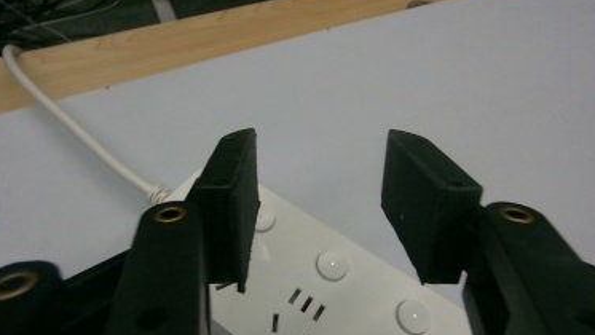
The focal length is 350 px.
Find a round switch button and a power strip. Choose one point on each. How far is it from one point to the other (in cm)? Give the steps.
Round switch button: pixel (332, 264), depth ≈ 16.6 cm
Power strip: pixel (330, 308), depth ≈ 15.4 cm
Difference across the image ≈ 1.7 cm
Depth difference = 16.6 − 15.4 = 1.2 cm
Straight-line distance = √(difference across the image² + depth difference²) = √(1.7² + 1.2²) = 2.1 cm
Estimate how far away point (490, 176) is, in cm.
24.3
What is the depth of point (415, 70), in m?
0.306
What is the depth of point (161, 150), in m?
0.235
